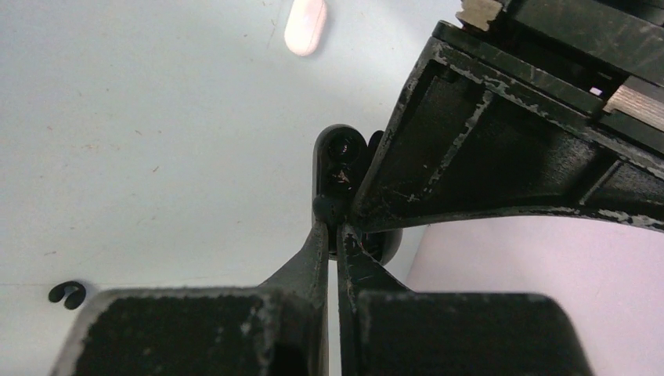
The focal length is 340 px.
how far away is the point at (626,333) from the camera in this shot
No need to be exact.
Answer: 39 centimetres.
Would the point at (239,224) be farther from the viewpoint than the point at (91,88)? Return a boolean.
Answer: True
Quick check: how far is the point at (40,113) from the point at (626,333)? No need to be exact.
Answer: 63 centimetres.
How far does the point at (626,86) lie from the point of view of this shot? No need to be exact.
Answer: 8 centimetres.
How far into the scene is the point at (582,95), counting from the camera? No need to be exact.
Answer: 8 centimetres.
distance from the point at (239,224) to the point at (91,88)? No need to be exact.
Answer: 19 centimetres.
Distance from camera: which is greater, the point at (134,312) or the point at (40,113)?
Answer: The point at (40,113).
